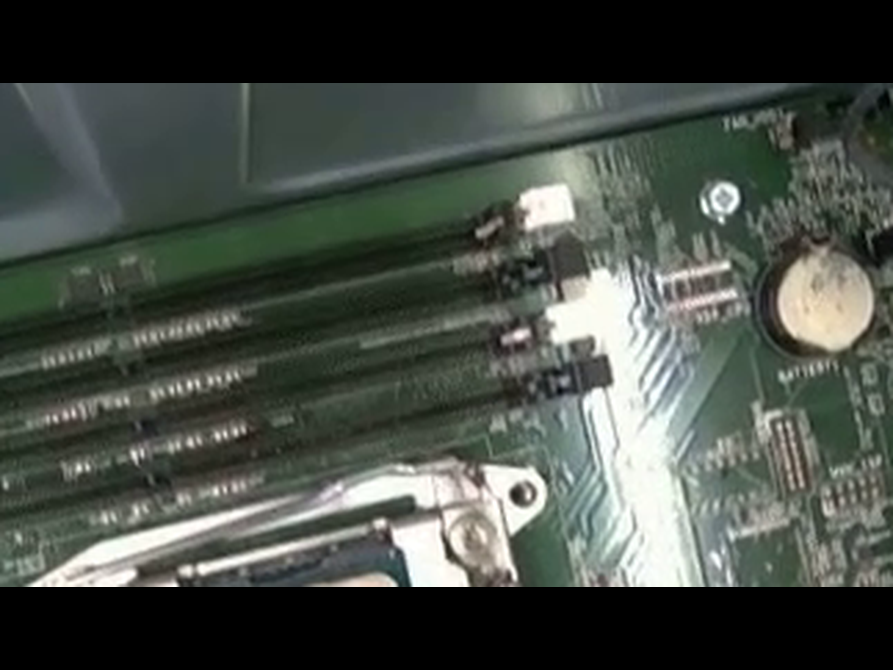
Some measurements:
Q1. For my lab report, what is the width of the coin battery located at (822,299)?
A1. 0.023 m

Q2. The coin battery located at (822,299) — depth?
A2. 0.211 m

